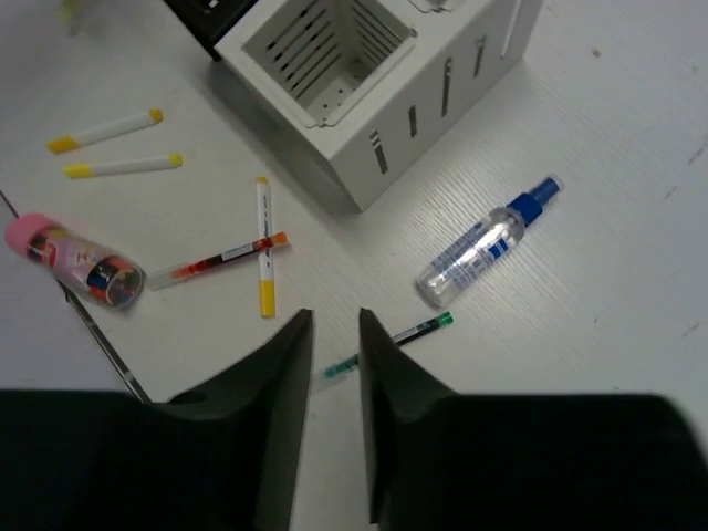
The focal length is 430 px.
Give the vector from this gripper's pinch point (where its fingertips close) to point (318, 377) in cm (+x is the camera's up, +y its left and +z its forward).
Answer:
(-7.1, 2.4, 21.0)

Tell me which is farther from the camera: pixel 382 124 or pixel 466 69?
pixel 466 69

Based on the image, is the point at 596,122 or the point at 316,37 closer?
the point at 316,37

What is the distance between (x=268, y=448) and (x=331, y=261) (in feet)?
0.96

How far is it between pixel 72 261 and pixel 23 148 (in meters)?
0.17

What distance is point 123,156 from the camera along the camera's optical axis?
1.369 ft

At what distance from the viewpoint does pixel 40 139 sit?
0.44 metres

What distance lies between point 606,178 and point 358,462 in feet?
0.98

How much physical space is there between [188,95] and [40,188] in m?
0.18

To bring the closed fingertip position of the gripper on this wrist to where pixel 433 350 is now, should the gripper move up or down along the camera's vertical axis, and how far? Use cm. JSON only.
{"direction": "down", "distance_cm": 4.6}

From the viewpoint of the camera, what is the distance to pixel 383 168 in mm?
320

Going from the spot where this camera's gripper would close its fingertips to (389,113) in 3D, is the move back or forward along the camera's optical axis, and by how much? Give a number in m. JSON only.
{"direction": "forward", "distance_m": 0.105}

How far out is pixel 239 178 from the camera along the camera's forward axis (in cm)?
39.2

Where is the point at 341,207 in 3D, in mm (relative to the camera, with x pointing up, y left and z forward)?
(55, 11, 372)

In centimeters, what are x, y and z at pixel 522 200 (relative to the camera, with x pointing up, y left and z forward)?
(5.4, -12.6, 32.4)

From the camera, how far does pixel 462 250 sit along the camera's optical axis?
1.049ft

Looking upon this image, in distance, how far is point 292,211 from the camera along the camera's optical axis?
1.247ft

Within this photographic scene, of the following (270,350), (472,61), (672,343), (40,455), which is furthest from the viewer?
(672,343)

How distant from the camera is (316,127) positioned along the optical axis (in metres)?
0.25

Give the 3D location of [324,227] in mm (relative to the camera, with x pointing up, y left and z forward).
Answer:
(38, 26, 373)

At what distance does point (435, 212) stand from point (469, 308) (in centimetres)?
8.2

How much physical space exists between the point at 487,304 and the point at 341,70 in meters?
0.23

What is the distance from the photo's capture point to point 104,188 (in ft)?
1.37

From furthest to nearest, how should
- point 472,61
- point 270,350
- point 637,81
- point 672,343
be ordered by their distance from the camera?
1. point 637,81
2. point 672,343
3. point 472,61
4. point 270,350

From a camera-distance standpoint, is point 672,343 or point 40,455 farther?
point 672,343

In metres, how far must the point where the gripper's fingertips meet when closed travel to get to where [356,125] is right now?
0.14

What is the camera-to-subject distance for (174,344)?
38.6cm
